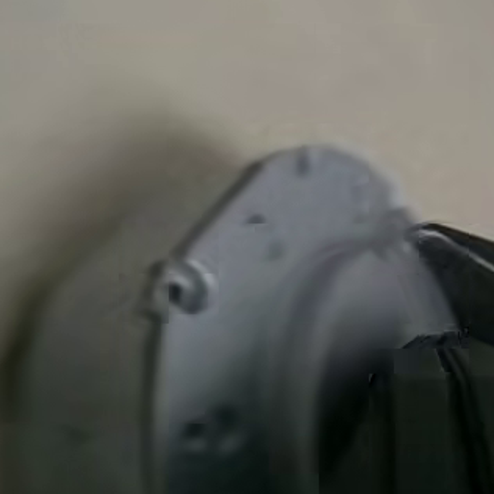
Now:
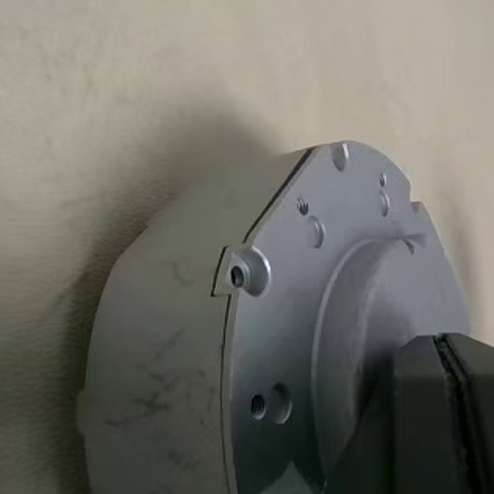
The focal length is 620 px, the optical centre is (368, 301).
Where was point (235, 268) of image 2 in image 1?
moved
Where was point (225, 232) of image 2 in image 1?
moved
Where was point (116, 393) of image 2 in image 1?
moved
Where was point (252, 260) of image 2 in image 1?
moved
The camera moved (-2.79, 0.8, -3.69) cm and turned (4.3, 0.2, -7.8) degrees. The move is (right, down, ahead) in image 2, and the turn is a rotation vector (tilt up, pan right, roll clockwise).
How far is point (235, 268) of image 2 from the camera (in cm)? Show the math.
Same point in image 1: it moved, so can't triangulate
Estimated depth ≈ 8.6 cm
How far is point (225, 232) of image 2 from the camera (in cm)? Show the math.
Same point in image 1: it moved, so can't triangulate
Estimated depth ≈ 9.2 cm
